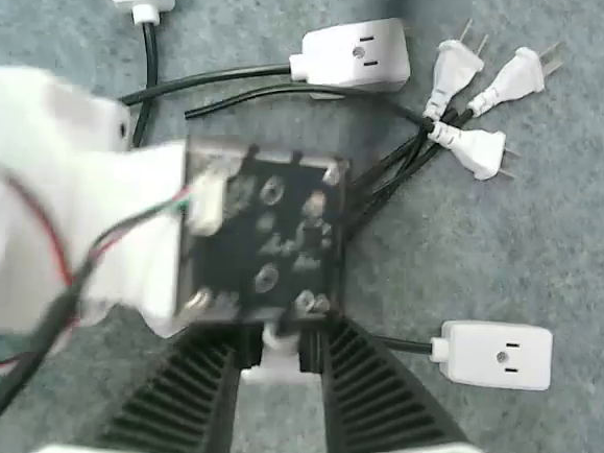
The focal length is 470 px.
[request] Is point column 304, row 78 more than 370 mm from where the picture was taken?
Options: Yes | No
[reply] No
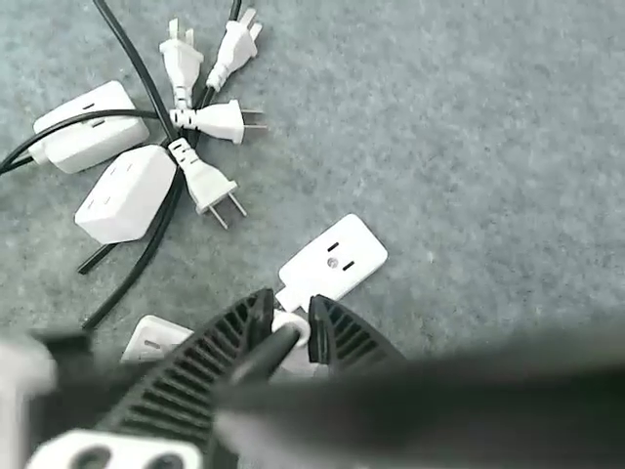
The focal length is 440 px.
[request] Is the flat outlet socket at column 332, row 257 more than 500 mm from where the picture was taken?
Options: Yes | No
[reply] No
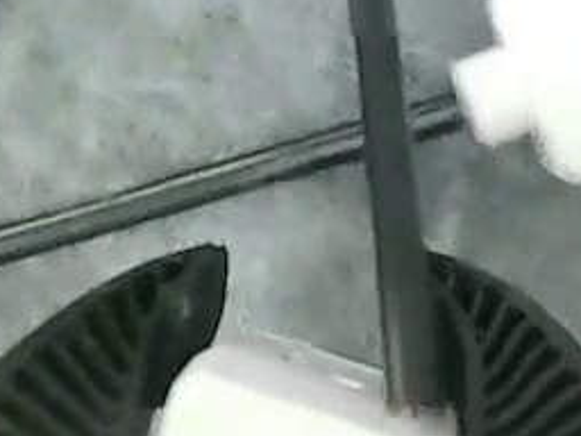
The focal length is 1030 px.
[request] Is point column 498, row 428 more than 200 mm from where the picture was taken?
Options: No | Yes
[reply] No
